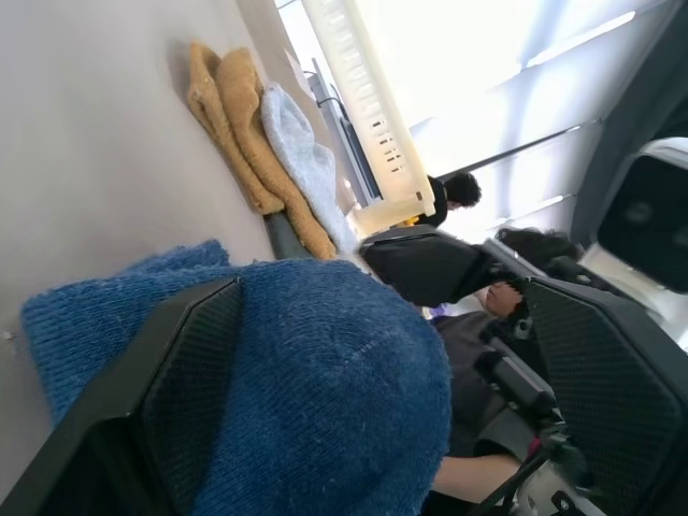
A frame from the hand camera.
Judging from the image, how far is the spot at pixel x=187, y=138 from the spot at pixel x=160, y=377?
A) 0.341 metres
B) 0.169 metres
B
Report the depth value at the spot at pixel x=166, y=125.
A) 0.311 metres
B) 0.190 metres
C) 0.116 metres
B
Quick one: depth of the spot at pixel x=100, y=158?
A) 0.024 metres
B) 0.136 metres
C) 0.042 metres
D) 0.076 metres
B
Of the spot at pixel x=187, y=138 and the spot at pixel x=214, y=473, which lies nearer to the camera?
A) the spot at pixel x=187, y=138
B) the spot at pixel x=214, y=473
B
